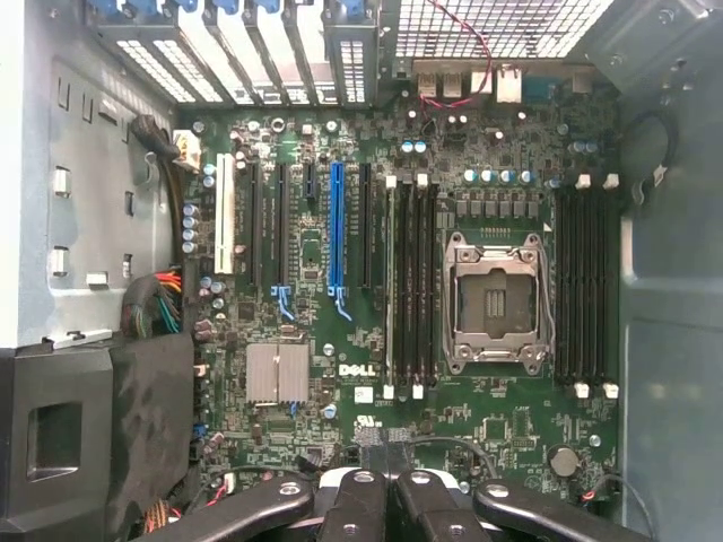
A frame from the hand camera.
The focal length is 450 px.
Question: checking depth order, the surface at (85,153) or the surface at (211,156) nearer the camera?
Answer: The surface at (85,153).

Question: i need the depth for the surface at (180,383)
[inches]
Answer: 11.3 in.

Question: If you stretched a string from the surface at (617,62) straight to the surface at (115,173), how long would it be, in inches?
Answer: 12.1 in.

Question: I'm trying to figure out if the surface at (617,62) or the surface at (324,155) is closer to the camera. Which?
Answer: The surface at (617,62).

Question: I'd like the distance from the camera to the surface at (115,173). [inches]
Answer: 10.3 in.

